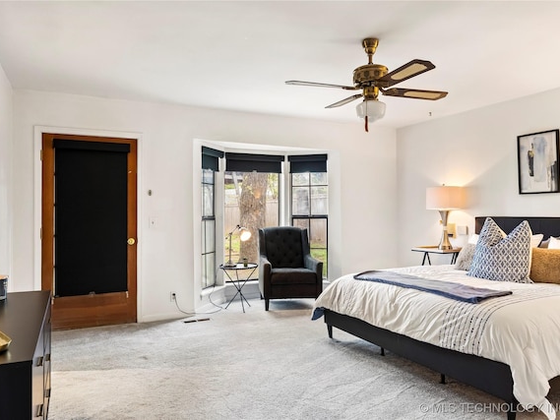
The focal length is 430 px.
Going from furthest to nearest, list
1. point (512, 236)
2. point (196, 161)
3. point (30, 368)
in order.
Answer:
point (196, 161), point (512, 236), point (30, 368)

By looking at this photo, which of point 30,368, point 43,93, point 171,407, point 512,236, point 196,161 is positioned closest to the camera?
point 30,368

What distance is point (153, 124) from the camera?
4.93 meters

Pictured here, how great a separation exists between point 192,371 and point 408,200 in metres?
4.15

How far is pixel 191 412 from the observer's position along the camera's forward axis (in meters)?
2.64

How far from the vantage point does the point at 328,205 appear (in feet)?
20.9

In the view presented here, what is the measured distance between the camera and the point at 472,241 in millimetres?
4593

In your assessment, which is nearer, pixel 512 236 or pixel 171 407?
pixel 171 407

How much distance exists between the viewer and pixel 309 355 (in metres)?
3.64

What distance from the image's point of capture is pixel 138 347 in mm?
3929

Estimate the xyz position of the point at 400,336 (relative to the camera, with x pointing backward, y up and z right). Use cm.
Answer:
(-321, -95, 89)

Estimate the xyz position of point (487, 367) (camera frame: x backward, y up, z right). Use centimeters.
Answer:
(-251, -92, 121)

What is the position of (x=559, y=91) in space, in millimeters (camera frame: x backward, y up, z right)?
(-4362, 1200, 2838)

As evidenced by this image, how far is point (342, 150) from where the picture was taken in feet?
20.1

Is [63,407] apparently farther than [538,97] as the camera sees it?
No

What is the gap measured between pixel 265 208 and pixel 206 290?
1552 millimetres

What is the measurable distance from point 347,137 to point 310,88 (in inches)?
76.5

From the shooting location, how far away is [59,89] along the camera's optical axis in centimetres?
436

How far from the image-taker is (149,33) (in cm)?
303

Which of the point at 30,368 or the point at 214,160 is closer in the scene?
the point at 30,368

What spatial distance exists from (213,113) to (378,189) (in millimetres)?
2683

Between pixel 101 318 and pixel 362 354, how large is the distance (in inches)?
112

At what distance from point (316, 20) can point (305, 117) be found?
9.58 ft
